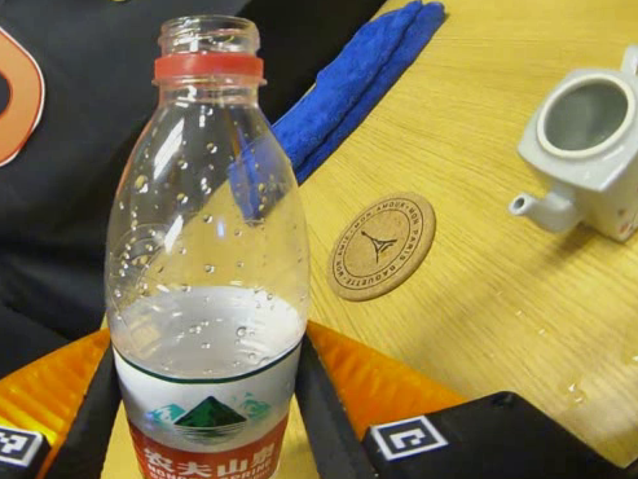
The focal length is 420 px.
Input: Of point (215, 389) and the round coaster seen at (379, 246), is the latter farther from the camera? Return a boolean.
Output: True
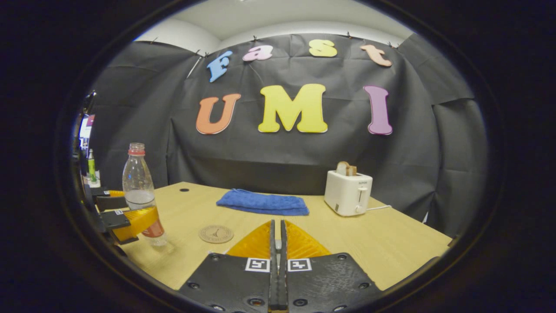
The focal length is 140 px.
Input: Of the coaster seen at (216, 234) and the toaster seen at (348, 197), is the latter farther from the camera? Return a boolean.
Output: True
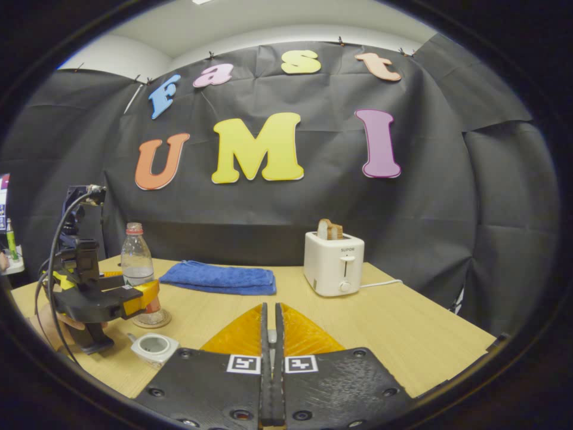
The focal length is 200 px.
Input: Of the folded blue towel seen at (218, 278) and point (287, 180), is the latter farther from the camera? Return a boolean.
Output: True
